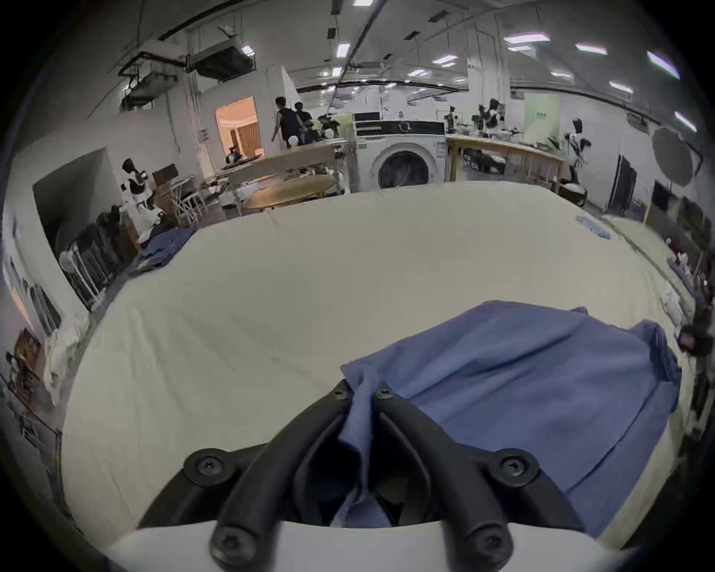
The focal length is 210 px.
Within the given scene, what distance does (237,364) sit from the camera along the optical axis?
0.235 meters

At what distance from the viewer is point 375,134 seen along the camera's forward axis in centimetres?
99.8

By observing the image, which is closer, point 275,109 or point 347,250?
point 347,250

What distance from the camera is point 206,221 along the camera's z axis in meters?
2.720

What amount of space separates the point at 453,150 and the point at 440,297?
1407 mm

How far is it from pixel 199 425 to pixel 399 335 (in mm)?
273

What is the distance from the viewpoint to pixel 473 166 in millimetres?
3446

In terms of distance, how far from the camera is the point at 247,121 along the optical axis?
397.4cm

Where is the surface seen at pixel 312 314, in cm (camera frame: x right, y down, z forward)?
(-6.4, 4.0, 29.1)

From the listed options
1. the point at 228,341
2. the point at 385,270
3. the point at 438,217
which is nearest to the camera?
the point at 228,341

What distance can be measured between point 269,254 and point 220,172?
1.122 m

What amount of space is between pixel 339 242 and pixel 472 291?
0.277 m

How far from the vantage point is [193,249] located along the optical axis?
537mm

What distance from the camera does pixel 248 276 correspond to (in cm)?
38.2

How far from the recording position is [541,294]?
26.5 centimetres

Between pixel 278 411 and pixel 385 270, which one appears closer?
pixel 278 411

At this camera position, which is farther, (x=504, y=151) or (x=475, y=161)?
(x=475, y=161)

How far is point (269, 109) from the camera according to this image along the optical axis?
3860 millimetres

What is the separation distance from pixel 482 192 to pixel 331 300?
724 millimetres

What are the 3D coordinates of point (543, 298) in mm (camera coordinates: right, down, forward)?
(298, 20, 256)

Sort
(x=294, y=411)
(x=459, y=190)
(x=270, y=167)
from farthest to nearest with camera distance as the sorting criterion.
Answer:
(x=270, y=167) > (x=459, y=190) > (x=294, y=411)

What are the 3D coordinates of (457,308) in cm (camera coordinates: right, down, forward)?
(13.7, 3.1, 26.9)

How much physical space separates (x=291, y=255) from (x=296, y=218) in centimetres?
21.5
